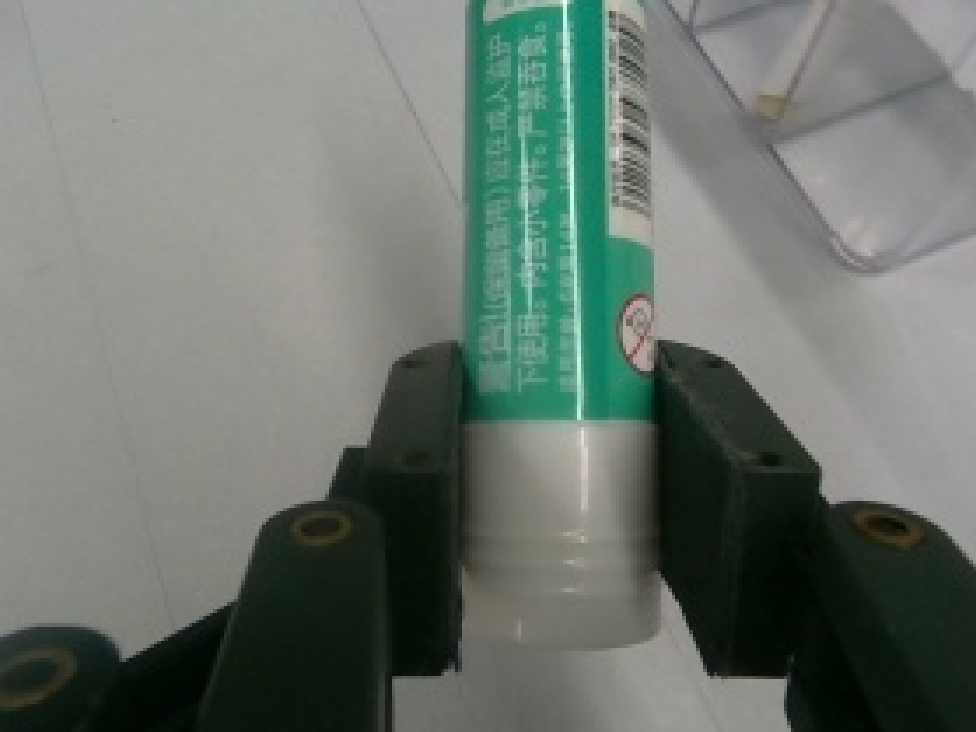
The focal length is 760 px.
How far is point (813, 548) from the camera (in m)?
0.068
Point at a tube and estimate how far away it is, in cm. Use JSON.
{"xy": [557, 222], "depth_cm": 7.8}
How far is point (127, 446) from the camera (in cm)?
16.9
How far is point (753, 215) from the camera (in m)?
0.186
